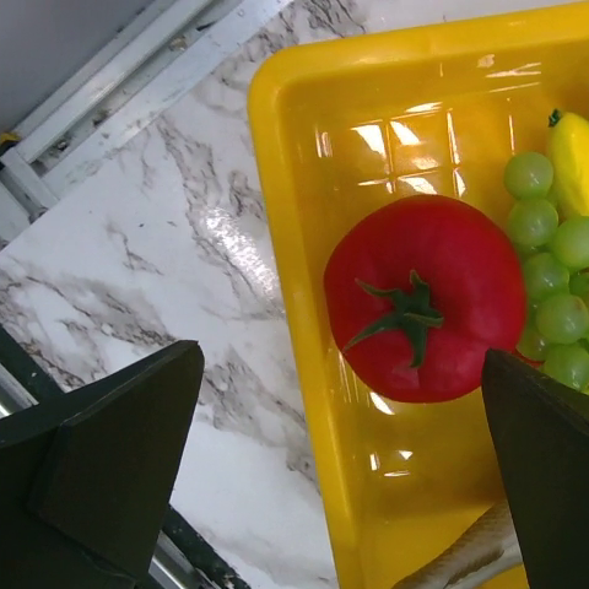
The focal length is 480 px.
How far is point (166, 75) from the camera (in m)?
0.233
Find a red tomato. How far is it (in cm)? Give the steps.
Location: (423, 282)
Endpoints: (353, 369), (496, 225)
Size in the image = sqrt((496 - 353)^2 + (369 - 225)^2) = 203 px
Actual size: about 7.6 cm
Depth = focal length * actual size / size in the image = 480 * 7.6 / 203 = 18.0 cm
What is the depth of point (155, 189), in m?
0.230
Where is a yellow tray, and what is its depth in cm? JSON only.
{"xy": [367, 122], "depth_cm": 21.8}
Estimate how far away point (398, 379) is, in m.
0.177
